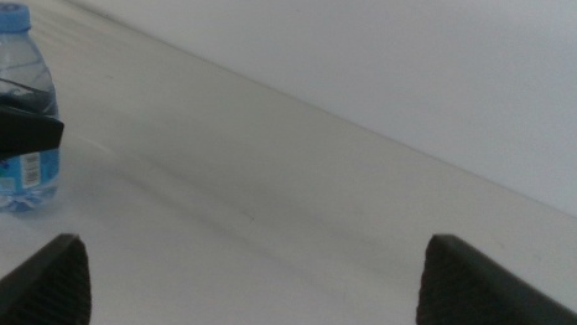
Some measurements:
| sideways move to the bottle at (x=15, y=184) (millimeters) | left: 173 |
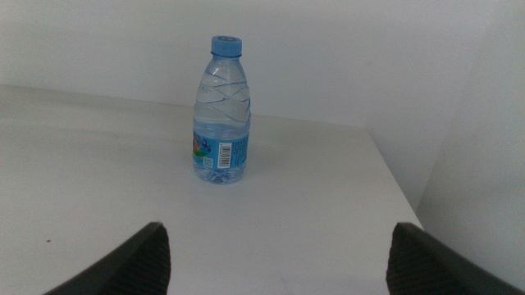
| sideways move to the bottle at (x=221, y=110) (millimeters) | left: 52 |
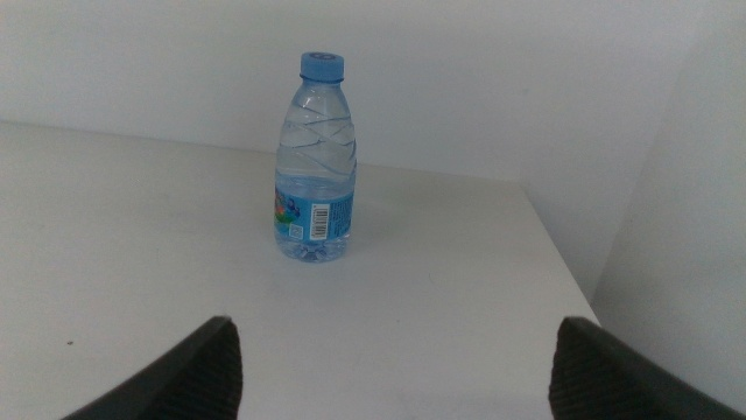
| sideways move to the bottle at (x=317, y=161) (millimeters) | left: 50 |
